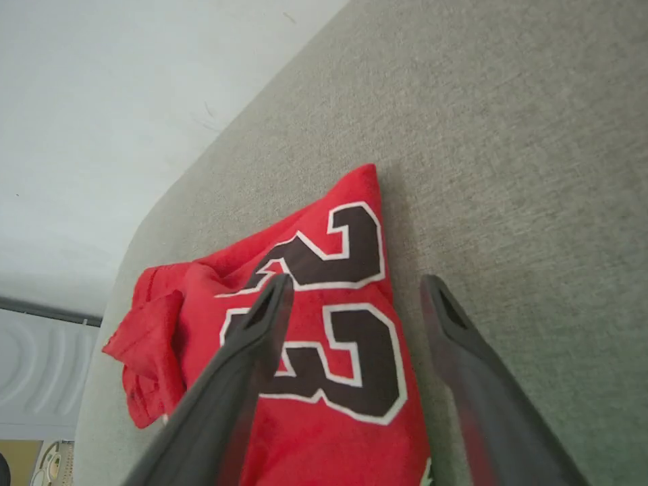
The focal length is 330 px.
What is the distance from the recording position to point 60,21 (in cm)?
48.7

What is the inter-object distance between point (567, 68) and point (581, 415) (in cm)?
13.3

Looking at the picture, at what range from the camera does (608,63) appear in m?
0.115

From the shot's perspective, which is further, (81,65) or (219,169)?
(81,65)

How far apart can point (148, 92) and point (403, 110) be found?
55.1cm

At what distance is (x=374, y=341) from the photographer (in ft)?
0.431

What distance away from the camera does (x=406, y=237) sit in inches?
6.40

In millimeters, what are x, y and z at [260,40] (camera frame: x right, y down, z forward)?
(-95, -302, 503)

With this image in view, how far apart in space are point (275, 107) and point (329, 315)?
0.278 meters

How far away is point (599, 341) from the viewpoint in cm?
9.7

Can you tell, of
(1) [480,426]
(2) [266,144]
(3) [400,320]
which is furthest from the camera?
(2) [266,144]

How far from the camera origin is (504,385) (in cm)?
6.3

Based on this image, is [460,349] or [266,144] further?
[266,144]

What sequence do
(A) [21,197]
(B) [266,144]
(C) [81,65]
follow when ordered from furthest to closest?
(A) [21,197], (C) [81,65], (B) [266,144]

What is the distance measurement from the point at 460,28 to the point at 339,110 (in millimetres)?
97

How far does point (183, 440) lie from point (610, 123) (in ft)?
0.518

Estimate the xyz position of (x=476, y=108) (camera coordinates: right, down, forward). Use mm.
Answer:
(74, -66, 155)

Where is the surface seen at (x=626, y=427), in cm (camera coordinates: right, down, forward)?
(8.8, 5.4, 8.6)

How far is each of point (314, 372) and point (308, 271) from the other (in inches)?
1.75

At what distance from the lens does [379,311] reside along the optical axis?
0.138m

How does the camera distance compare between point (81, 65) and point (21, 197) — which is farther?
point (21, 197)

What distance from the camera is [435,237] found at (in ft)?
0.491

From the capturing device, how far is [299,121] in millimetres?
296
